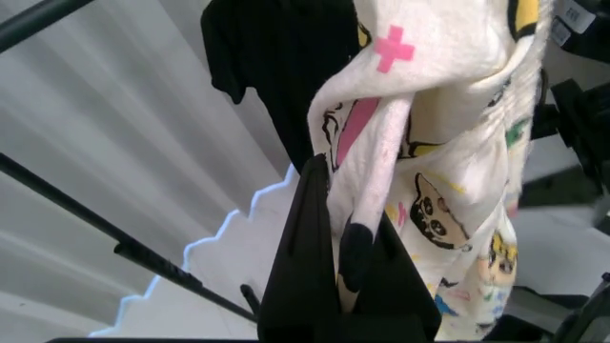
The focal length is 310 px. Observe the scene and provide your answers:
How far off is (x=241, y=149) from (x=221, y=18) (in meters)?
0.736

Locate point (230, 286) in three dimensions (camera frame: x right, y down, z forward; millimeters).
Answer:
(-311, 490, 1337)

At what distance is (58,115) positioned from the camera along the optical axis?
903mm

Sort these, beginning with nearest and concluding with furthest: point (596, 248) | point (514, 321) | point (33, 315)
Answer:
point (514, 321) → point (596, 248) → point (33, 315)

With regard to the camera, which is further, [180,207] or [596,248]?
[180,207]

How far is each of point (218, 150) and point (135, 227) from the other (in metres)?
0.456

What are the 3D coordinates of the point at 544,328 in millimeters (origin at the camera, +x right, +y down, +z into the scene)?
(576, 370, 732)

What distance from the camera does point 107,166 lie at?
106.9cm

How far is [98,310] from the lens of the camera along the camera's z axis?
131.8 centimetres

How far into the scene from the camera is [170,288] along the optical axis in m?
1.388

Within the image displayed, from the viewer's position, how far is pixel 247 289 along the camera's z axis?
4.200ft

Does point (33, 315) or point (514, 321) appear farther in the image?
point (33, 315)

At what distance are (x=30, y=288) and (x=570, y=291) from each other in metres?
1.771

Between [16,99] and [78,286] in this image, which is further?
[78,286]

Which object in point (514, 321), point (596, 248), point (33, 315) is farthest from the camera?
point (33, 315)

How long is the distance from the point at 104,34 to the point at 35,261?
2.689ft

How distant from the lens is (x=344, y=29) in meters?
0.582

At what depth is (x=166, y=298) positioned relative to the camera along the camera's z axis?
1.365 m

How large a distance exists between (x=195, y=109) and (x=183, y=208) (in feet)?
1.505

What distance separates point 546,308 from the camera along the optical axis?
0.764 meters

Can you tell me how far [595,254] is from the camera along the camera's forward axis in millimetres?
950

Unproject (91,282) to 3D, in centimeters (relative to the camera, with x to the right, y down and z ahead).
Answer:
(-85.3, 44.4, 124.4)

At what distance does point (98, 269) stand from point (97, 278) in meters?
0.051
